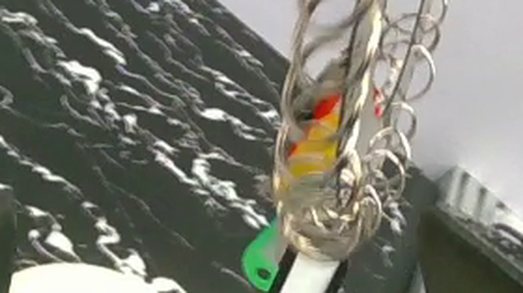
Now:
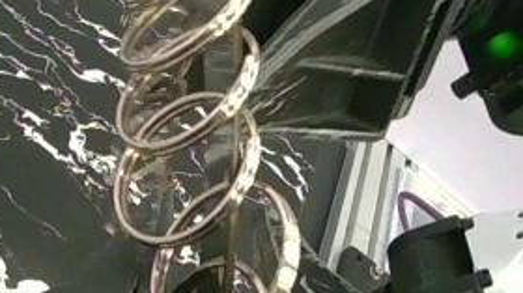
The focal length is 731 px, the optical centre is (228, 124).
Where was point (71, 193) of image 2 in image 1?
[196, 210]
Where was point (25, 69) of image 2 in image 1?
[158, 106]
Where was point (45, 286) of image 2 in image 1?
[175, 284]
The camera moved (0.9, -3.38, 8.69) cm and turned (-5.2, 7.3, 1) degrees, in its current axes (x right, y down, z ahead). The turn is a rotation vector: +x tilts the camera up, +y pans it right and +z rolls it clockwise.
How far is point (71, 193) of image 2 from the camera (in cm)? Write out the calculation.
Same point in image 1: (196, 210)
Lens distortion: small
Corrected for the turn = (196, 210) rotated by (5.2, -7.3, -1) degrees = (103, 145)
Shift in y = 145 - 193 = -48 px
Pixels from centre = 145 - 124 = 21 px
Depth = (focal length · move down - pixels from centre · move ahead) / shift = (731 · (-3.38) - 21 · 8.69) / (-48) = (-2470.78 - 182.49) / (-48) = -2653.27 / (-48) = 55.3 cm
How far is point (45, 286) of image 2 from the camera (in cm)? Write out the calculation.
Same point in image 1: (175, 284)
Lens distortion: small
Corrected for the turn = (175, 284) rotated by (5.2, -7.3, -1) degrees = (84, 219)
Shift in y = 219 - 286 = -67 px
Pixels from centre = 219 - 124 = 95 px
Depth = (focal length · move down - pixels from centre · move ahead) / shift = (731 · (-3.38) - 95 · 8.69) / (-67) = (-2470.78 - 825.55) / (-67) = -3296.33 / (-67) = 49.2 cm
